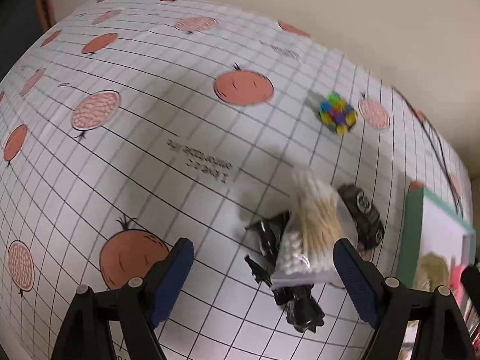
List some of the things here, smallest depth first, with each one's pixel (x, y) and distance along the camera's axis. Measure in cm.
- black toy car: [370, 229], 16.9 cm
- colorful spiky ball: [334, 112], 19.8 cm

